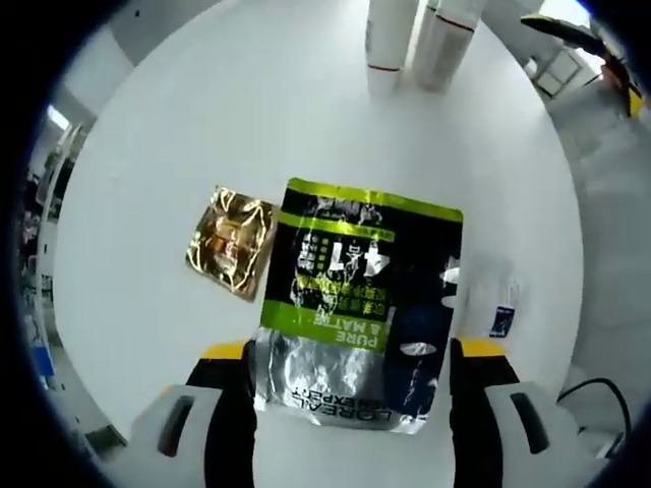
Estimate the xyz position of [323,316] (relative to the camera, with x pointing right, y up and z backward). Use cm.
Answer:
(-1.3, -3.8, -11.8)

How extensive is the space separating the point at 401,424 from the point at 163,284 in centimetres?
20.6

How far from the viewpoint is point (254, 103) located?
0.148 meters

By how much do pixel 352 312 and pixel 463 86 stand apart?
243mm

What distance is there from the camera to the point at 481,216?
131 millimetres

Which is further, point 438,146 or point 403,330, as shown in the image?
point 438,146

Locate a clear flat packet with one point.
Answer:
[497, 299]

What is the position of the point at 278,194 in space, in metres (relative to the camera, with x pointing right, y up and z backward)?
(-0.044, 0.037, -0.133)

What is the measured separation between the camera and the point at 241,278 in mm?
124

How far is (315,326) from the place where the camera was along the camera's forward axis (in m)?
0.118

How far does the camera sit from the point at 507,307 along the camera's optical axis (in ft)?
0.394

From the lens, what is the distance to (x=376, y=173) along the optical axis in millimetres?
135

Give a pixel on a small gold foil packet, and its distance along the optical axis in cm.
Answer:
(232, 243), 12.7 cm

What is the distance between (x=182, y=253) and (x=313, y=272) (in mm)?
104

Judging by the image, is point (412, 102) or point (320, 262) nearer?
point (320, 262)

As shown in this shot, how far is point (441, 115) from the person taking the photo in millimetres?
144

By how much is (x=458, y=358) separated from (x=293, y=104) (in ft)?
0.676

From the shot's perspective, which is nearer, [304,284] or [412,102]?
[304,284]

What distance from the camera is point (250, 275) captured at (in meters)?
0.124
